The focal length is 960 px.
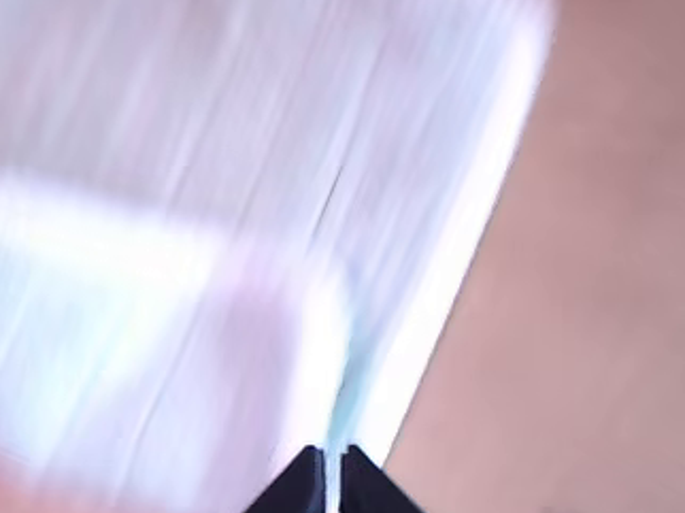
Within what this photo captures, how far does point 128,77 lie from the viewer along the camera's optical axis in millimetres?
293

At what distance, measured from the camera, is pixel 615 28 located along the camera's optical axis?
291 millimetres

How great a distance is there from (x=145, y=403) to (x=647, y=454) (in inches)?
5.04

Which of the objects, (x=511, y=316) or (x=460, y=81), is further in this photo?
(x=460, y=81)

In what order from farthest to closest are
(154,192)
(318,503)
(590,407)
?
(154,192)
(590,407)
(318,503)

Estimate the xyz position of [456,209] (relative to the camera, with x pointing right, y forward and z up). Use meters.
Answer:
(0.032, 0.269, 0.013)

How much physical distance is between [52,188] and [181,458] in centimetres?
9.0

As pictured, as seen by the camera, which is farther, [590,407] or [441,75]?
[441,75]

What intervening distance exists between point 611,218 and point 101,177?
145 mm

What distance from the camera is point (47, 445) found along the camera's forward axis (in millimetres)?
248

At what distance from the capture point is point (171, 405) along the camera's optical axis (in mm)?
250

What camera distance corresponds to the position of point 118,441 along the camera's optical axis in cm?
24.7

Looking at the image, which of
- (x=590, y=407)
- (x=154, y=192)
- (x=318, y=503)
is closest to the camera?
(x=318, y=503)

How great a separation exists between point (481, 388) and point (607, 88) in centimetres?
9.8

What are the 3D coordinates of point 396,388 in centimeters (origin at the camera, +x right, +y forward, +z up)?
(1.4, 25.0, -3.4)

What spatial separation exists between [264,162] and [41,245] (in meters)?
0.068

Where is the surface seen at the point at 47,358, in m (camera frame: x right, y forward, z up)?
(-0.079, 0.257, -0.027)

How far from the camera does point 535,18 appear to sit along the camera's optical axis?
29.5cm

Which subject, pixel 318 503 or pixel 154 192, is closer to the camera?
pixel 318 503

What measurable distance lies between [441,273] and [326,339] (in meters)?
0.036

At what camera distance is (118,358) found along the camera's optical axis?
0.838 ft

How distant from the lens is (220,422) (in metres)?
0.248

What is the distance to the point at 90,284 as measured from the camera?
0.868ft
